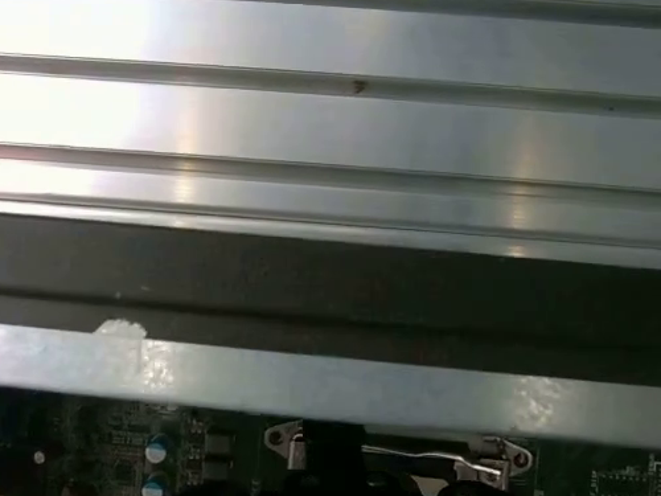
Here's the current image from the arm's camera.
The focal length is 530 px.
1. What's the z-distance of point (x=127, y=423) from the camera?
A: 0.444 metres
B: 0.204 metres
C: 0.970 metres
B
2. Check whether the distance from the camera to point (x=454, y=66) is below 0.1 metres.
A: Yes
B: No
B
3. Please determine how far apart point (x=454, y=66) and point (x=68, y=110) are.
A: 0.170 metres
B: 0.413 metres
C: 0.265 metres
A
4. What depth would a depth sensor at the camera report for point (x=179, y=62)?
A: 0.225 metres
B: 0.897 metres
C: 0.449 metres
A
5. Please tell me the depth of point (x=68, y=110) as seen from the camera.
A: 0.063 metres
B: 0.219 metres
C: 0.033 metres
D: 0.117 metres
B
